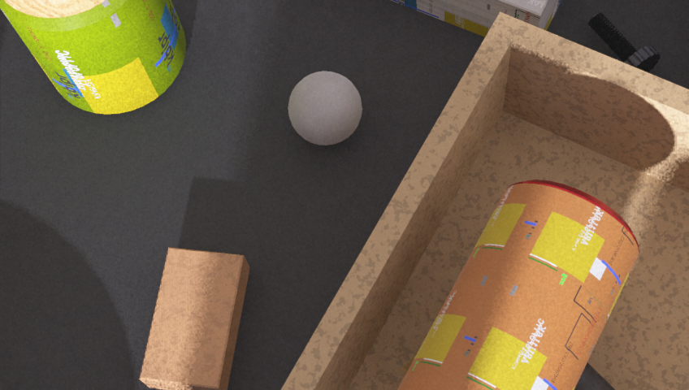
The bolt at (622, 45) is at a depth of 21.6 inches.
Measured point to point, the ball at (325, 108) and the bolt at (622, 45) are 6.6 inches apart.
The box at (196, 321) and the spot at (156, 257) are 2.2 inches apart.
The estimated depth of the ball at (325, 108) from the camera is 20.7 inches.
